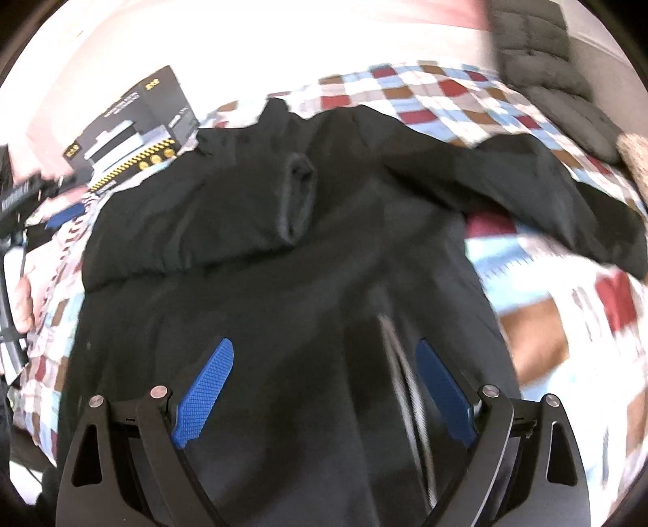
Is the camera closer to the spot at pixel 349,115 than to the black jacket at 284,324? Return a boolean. False
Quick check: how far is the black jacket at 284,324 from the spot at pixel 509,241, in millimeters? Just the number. 230
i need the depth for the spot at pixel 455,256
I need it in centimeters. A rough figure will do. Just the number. 17
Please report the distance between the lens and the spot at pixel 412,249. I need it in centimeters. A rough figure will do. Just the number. 18
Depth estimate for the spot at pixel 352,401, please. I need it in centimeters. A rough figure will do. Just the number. 13
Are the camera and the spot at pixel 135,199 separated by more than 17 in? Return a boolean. False
